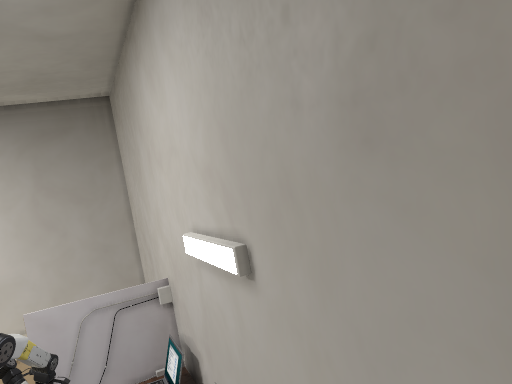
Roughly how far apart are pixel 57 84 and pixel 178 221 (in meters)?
1.652

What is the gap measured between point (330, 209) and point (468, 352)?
0.973ft

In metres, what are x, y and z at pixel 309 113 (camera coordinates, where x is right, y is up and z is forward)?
(0.090, 0.132, 0.730)

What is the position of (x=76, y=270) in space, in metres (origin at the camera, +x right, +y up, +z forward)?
(-1.373, -0.601, 3.331)

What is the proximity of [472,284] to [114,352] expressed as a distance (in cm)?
218.8

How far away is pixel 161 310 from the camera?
2.388 metres

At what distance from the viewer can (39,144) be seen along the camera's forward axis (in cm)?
326.3

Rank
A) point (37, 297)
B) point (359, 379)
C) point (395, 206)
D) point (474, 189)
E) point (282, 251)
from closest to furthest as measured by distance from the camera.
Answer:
point (474, 189)
point (395, 206)
point (359, 379)
point (282, 251)
point (37, 297)

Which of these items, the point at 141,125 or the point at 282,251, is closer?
the point at 282,251

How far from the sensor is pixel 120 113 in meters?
3.018

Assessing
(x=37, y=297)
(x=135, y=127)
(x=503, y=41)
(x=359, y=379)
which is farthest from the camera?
(x=37, y=297)

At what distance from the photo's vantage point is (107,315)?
2.282 m

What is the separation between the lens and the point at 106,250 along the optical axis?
3418 millimetres

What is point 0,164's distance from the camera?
316.3cm

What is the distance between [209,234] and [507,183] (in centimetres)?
111.6

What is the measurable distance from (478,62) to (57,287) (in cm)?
343.3

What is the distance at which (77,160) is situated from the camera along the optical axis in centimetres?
335.9

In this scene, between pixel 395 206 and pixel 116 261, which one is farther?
pixel 116 261

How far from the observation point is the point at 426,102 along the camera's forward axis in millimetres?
494

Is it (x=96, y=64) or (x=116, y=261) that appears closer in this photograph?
(x=96, y=64)

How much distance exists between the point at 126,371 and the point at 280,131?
6.428ft

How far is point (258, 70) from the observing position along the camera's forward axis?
34.65 inches

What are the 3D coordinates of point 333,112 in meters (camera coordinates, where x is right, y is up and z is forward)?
(0.118, 0.121, 0.665)
